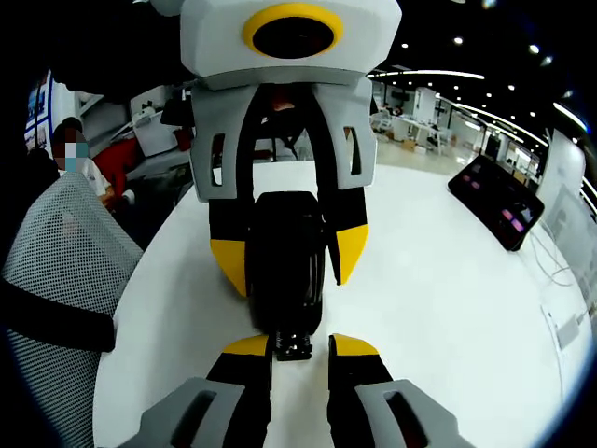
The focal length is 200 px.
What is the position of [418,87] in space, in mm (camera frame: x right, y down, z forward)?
(3144, -4010, 3375)

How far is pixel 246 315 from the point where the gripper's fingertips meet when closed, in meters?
0.057

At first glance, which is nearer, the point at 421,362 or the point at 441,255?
the point at 421,362

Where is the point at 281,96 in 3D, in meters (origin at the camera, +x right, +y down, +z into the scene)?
(-0.011, -0.080, 0.091)

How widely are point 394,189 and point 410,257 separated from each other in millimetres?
171

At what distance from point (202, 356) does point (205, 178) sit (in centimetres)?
13.1

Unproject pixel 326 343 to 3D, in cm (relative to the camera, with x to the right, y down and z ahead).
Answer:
(2.1, 8.1, 13.5)

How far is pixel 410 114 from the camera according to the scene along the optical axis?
388.0cm

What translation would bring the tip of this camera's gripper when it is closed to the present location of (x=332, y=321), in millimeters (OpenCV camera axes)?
(22, 6, 24)

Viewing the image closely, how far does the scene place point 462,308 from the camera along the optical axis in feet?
0.463

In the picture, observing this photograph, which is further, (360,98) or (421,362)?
(421,362)

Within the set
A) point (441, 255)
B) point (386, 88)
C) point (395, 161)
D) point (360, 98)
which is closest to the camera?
point (360, 98)

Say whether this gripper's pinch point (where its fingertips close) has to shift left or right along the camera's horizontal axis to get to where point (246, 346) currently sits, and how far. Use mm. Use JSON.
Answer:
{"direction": "left", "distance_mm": 31}

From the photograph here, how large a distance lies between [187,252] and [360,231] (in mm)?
199

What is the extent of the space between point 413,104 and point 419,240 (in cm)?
577.7

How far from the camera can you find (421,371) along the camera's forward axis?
10.6 centimetres

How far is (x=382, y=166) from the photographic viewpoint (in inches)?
16.59

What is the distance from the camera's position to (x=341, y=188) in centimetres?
10.5

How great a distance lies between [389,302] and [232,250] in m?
0.138

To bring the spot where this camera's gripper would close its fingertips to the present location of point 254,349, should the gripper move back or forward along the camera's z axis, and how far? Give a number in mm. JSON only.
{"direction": "back", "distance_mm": 40}

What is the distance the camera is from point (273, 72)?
0.063m

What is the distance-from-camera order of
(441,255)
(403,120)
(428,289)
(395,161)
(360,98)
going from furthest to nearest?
(403,120), (395,161), (441,255), (428,289), (360,98)

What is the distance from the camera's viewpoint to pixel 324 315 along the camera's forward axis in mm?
154

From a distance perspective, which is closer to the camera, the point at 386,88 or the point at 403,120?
the point at 403,120

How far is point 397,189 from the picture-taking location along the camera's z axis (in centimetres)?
32.7

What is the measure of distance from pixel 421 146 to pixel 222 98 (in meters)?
4.259

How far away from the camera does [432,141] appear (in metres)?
3.110
